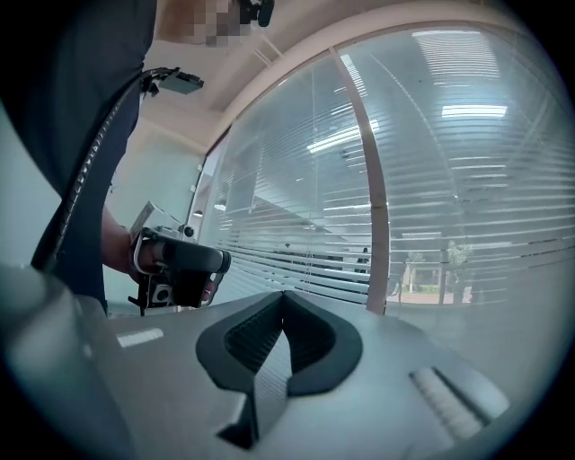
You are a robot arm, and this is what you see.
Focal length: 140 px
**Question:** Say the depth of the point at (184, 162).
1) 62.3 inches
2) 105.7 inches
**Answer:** 1

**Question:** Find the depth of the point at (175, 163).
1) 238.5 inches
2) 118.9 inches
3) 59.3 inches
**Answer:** 3

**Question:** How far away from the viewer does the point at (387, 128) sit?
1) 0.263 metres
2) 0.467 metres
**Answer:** 1

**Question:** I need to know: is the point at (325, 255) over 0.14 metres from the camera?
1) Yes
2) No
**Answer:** 1

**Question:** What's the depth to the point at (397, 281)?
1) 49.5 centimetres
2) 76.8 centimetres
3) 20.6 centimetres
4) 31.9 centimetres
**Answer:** 3

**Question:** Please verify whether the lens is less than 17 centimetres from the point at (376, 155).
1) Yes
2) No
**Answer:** 2

